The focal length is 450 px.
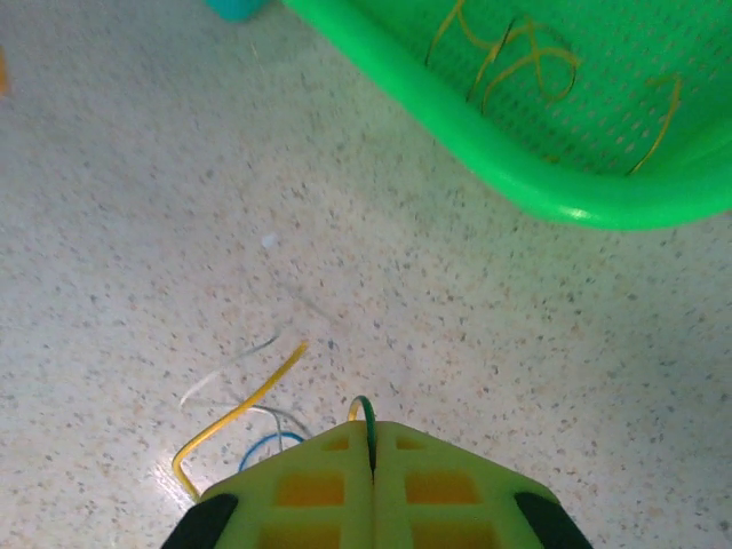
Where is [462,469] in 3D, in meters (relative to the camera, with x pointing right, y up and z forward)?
(0.015, -0.030, 0.071)

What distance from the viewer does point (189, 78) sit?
12.02 inches

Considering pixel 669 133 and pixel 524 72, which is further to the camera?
pixel 524 72

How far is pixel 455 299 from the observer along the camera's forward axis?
23.1cm

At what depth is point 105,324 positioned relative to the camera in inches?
10.50

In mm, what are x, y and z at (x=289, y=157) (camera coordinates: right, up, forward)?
(-47, 74, 273)

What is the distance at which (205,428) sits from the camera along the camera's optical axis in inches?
9.39

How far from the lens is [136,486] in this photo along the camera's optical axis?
0.24 m

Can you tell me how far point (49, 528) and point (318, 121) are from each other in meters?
0.28

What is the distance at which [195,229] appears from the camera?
0.894 feet

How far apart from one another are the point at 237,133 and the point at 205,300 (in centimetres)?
10.9

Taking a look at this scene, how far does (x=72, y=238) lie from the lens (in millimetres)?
288

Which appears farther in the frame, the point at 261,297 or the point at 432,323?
the point at 261,297

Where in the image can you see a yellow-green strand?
[368,416]

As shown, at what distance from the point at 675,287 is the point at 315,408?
0.19 metres

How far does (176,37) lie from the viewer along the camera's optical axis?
1.043 feet

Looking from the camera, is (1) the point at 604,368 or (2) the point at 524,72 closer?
(1) the point at 604,368

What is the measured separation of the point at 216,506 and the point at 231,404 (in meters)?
0.19
